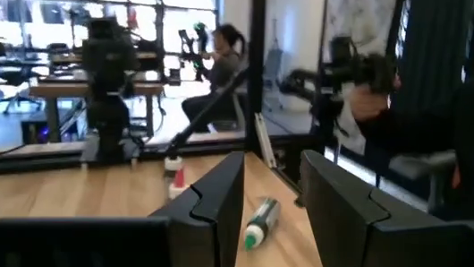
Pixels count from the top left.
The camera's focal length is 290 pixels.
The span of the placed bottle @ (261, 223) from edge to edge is 3.5 cm.
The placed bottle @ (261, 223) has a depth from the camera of 43.1 cm.
